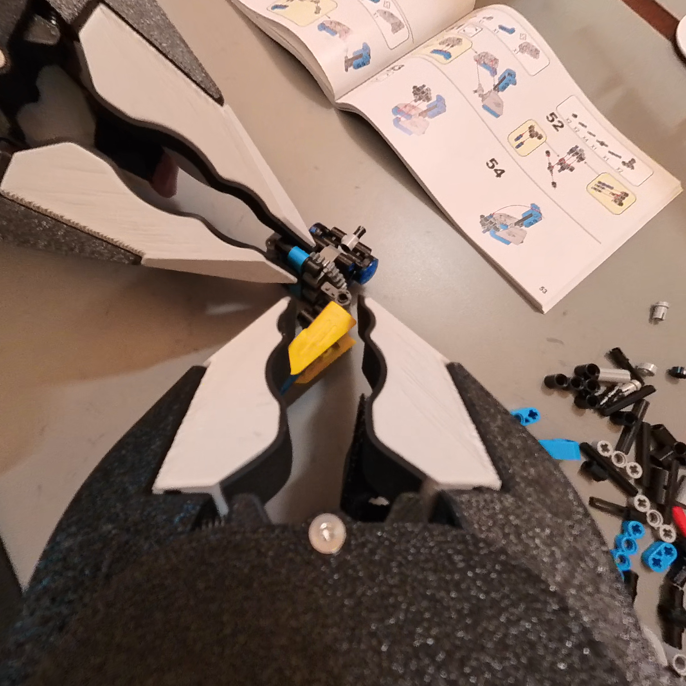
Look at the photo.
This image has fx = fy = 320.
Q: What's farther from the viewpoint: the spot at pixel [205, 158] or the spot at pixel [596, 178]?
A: spot at pixel [596, 178]
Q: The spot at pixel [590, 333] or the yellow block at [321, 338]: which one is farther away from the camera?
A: spot at pixel [590, 333]
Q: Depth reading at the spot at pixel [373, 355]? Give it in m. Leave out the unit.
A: 0.103
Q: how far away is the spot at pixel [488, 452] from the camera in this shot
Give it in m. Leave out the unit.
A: 0.071
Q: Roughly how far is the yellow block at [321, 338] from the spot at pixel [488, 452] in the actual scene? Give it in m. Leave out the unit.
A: 0.080
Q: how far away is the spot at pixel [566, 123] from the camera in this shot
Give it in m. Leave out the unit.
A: 0.201
